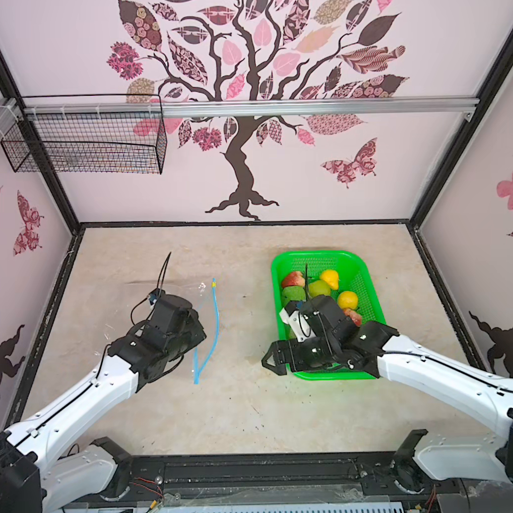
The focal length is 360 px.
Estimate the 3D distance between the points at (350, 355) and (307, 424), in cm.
33.6
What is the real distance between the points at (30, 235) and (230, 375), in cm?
68.6
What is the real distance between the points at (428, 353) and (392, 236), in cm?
75.0
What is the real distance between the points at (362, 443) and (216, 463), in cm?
33.1
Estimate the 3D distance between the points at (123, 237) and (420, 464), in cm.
100.5
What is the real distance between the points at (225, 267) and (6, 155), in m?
0.65
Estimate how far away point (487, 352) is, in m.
0.96
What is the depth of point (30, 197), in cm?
99.7
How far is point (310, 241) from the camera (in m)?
1.20
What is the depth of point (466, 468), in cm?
55.2
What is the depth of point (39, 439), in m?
0.43
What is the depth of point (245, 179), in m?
1.16
